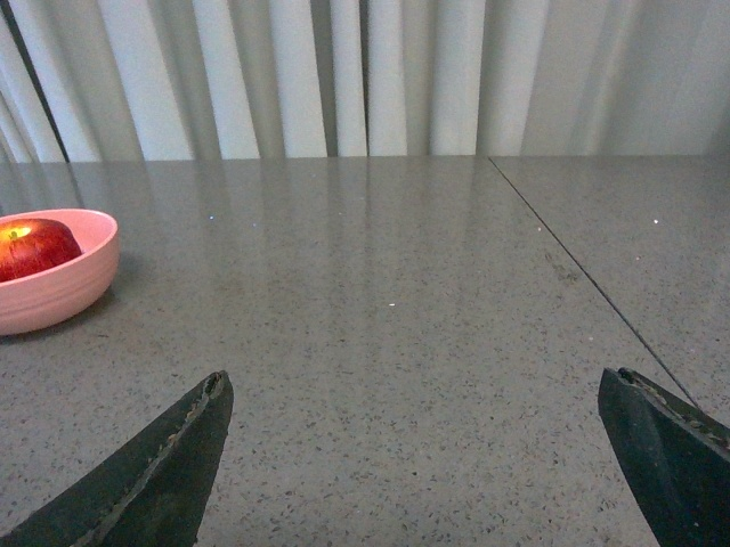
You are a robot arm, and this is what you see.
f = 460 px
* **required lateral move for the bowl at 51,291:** left
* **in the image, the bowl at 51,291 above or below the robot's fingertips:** above
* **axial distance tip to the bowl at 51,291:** 17cm
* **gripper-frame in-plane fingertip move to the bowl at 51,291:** left 21cm; down 8cm
